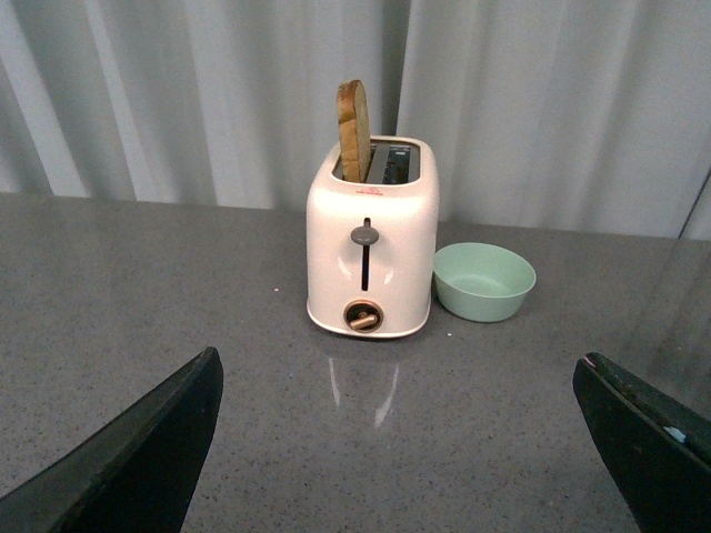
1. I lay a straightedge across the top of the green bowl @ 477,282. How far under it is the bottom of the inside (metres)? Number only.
0.042
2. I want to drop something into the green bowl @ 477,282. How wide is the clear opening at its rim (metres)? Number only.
0.121
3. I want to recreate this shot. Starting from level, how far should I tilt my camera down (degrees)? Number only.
30
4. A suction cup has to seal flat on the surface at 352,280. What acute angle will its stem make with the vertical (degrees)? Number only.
88
